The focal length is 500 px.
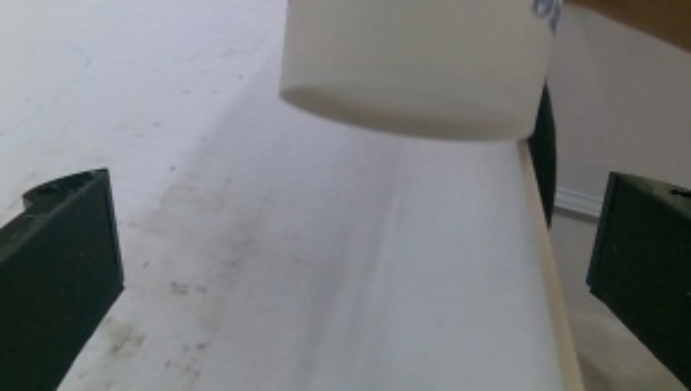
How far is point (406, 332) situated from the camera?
213mm

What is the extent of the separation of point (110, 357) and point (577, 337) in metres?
0.321

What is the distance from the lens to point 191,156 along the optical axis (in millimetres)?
280

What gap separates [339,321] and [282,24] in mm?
309

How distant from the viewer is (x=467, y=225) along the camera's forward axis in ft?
0.882

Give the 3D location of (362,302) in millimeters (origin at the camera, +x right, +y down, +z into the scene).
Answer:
(7, 47, 221)

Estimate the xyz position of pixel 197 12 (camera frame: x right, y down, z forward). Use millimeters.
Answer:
(-133, -164, 432)

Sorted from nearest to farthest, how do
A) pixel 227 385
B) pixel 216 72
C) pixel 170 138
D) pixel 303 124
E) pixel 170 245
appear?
pixel 227 385, pixel 170 245, pixel 170 138, pixel 303 124, pixel 216 72

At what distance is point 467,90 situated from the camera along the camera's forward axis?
9.5 centimetres

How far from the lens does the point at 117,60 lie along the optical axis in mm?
350

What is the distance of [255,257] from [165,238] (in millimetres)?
44

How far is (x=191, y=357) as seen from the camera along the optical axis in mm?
189

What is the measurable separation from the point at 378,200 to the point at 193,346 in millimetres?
126

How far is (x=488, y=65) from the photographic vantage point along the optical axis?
0.095 meters

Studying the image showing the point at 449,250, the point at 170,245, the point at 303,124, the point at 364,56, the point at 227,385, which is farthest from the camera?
the point at 303,124

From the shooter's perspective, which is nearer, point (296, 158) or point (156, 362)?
point (156, 362)

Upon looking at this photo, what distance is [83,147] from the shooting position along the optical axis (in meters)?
0.272

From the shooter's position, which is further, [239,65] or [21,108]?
[239,65]

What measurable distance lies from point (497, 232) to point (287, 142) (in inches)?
5.14

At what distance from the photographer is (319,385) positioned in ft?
0.621

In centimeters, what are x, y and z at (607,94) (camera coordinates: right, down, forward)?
(85.9, -33.3, 168.8)

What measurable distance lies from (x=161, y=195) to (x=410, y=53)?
195mm

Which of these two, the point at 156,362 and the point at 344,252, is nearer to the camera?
the point at 156,362
